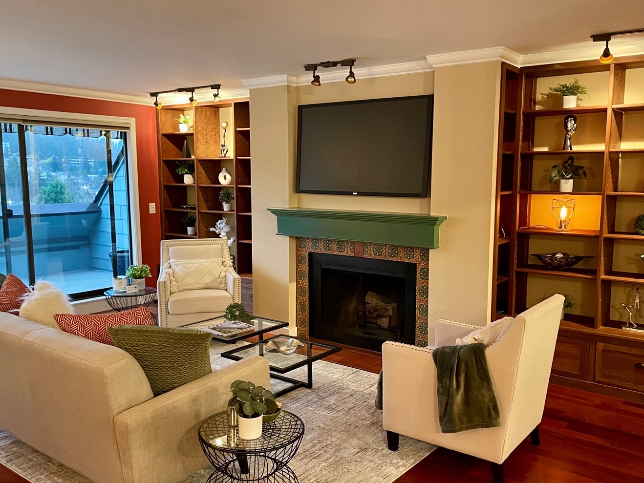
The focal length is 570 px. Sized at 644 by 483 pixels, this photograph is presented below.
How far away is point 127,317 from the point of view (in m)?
3.10

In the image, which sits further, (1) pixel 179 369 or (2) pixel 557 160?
(2) pixel 557 160

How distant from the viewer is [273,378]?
455cm

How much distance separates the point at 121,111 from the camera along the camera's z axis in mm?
6873

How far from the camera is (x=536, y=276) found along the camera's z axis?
4866 mm

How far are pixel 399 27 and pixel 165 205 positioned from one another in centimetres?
450

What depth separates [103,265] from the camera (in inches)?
279

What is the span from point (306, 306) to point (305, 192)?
116 centimetres

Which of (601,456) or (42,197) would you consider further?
(42,197)

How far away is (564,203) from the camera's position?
4712 millimetres

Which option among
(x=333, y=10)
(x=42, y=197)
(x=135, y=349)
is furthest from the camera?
(x=42, y=197)

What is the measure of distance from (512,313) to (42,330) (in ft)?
11.5

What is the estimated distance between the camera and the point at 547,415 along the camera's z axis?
12.7 feet

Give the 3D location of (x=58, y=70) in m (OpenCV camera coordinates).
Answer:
(-2.37, -1.53, 5.21)

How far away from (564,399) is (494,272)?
1087 mm

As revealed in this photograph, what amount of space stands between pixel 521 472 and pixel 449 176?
2.36 m

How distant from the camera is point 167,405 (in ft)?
8.67

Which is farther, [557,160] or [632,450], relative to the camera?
[557,160]

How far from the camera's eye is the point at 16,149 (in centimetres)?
610

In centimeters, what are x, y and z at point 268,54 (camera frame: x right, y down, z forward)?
(-41, -146, 448)

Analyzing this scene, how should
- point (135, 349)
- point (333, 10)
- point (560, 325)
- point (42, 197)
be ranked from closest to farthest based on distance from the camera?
1. point (135, 349)
2. point (333, 10)
3. point (560, 325)
4. point (42, 197)

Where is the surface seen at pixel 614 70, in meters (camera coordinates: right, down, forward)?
(2.17, -1.27, 4.15)

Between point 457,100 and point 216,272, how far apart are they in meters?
2.95
